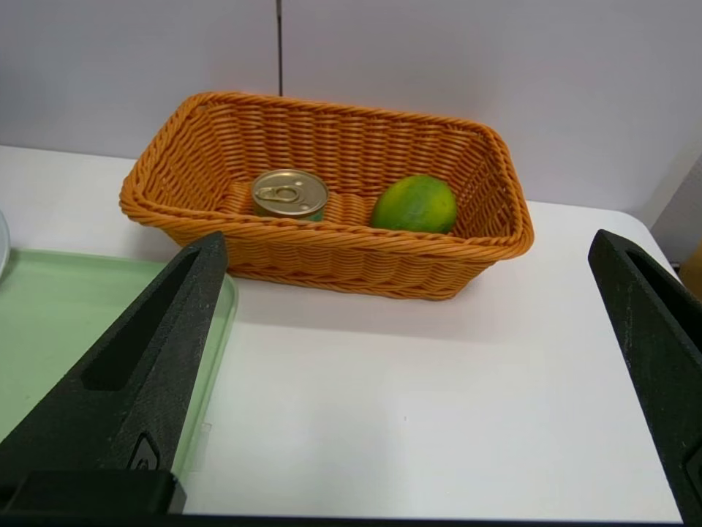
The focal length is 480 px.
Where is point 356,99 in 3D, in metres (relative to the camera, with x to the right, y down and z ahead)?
(0.006, -0.159, 0.462)

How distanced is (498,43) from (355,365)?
1.008ft

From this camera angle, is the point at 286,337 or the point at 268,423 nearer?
the point at 268,423

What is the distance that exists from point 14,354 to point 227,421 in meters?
0.16

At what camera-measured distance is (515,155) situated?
1.642 ft

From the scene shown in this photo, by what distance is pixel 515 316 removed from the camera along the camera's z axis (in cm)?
41.3

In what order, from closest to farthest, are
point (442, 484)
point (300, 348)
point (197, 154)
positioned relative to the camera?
point (442, 484), point (300, 348), point (197, 154)

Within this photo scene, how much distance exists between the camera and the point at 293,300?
0.41 metres

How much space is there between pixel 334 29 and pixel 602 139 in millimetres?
292

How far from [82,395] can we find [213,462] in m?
0.25

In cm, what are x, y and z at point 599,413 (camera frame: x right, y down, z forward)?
(18.5, 11.1, 34.4)

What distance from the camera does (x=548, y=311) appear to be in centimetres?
42.0

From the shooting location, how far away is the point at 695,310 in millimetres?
90

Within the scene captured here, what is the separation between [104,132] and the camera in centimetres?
50.6

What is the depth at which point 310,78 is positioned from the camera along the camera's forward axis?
45.0 centimetres

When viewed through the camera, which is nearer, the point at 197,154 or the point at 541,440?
the point at 541,440

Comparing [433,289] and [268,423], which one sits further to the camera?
[433,289]

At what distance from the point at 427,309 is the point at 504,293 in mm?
79

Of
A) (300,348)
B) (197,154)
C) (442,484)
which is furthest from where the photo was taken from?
(197,154)

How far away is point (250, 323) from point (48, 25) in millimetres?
325

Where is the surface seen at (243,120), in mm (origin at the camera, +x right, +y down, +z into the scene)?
(-103, -138, 464)

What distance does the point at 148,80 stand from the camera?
462mm

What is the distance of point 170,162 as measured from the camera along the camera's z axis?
1.292 feet
